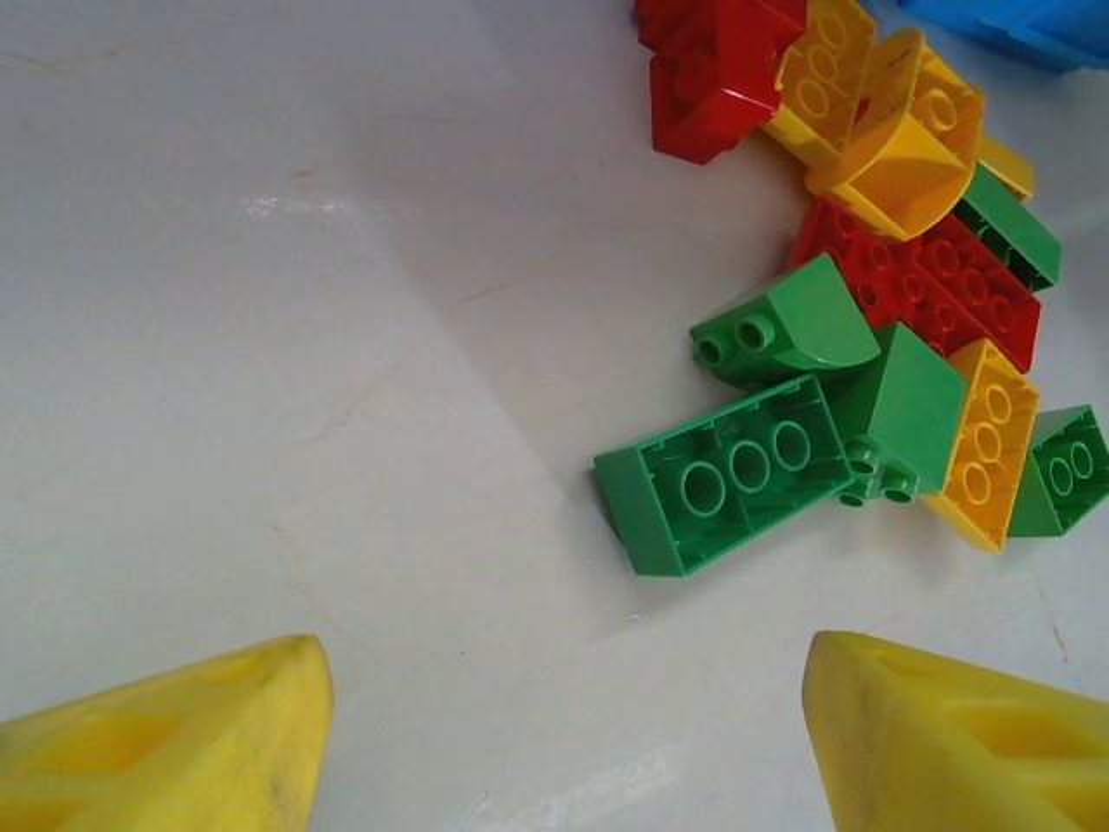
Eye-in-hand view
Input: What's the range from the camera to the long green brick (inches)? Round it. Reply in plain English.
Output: About 6 inches.
